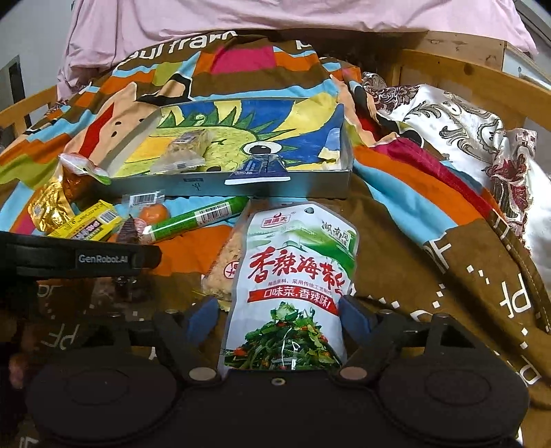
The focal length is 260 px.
Prompt: Along the viewing direction, how far away is the point at x=415, y=248?
Options: 346mm | 91mm | 177mm | 46mm
Response: 177mm

Prompt: From the point at x=355, y=204, how far is the point at x=415, y=248?
Options: 38mm | 81mm
Response: 81mm

Prompt: Camera distance of the point at x=355, y=204?
Options: 692mm | 408mm | 241mm
Response: 241mm

Prompt: which is deeper the point at x=412, y=116 or the point at x=122, y=113
Options: the point at x=122, y=113 | the point at x=412, y=116
Response: the point at x=122, y=113

Prompt: Compare the depth of the point at x=314, y=331 and the point at x=114, y=159. Which is farther?
Options: the point at x=114, y=159 | the point at x=314, y=331
Response: the point at x=114, y=159

Prompt: What's the range from the camera to the point at x=220, y=132?
Options: 203mm | 559mm | 285mm | 399mm
Response: 399mm

